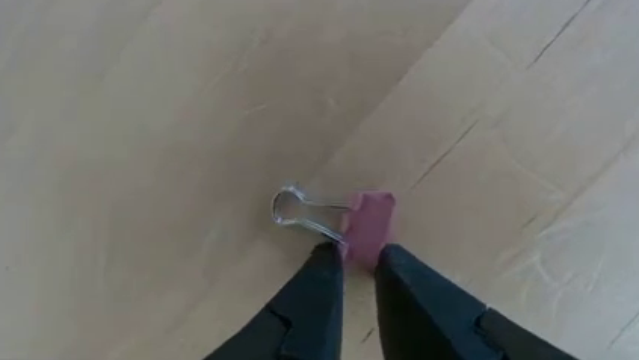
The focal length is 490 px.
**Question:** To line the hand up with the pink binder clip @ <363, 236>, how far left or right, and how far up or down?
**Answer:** 0.1 inches to the right, 0.3 inches up

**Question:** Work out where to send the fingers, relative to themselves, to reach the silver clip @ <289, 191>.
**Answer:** 0.5 inches to the left, 0.7 inches up, 0.0 inches back

